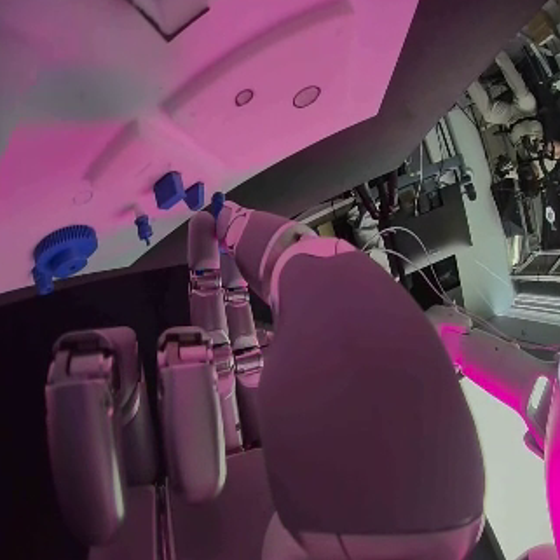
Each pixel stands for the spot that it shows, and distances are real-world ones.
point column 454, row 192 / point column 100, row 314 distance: 1707 millimetres
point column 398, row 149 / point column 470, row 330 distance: 325 millimetres
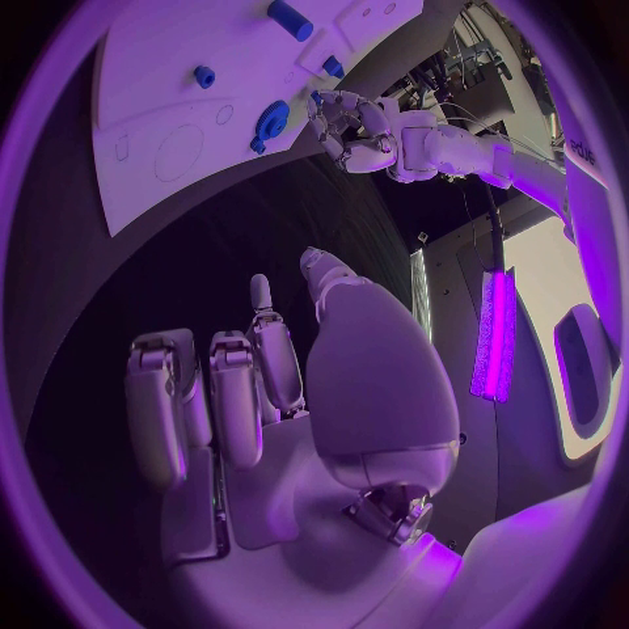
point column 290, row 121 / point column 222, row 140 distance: 156 millimetres
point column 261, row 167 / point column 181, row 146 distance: 288 millimetres
